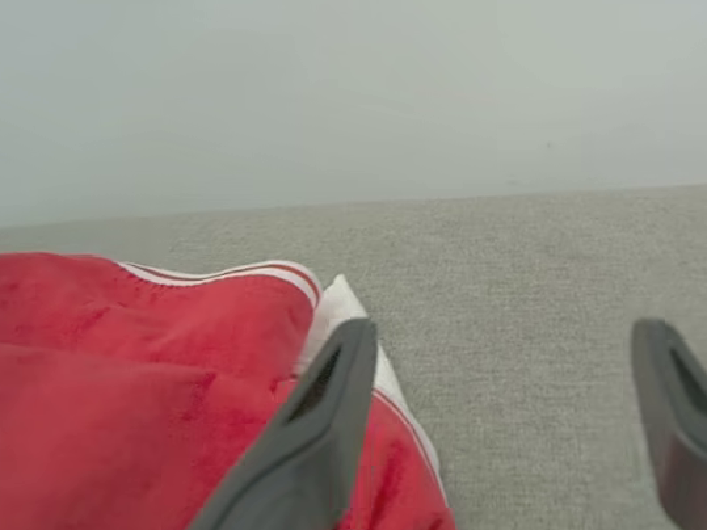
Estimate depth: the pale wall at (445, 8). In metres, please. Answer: approx. 0.504 m
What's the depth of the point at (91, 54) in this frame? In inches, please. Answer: approx. 23.5 in
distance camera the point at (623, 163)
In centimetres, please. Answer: approx. 52.4 cm
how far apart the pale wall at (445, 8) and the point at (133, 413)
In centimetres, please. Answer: approx. 43.2 cm
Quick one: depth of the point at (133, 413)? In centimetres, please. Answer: approx. 16.1 cm
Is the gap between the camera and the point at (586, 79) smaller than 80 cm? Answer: yes
